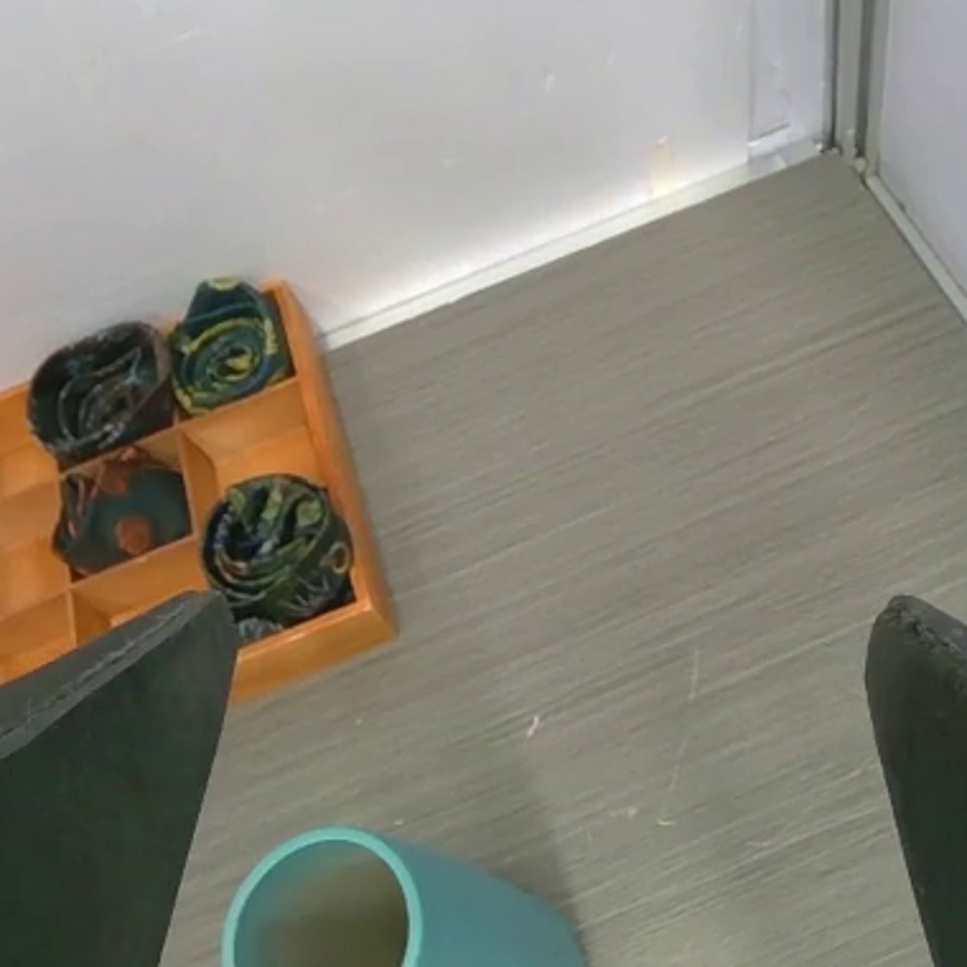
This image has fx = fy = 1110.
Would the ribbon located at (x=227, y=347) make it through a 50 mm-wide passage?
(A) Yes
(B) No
(B) No

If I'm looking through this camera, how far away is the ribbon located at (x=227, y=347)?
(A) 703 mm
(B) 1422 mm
(A) 703 mm

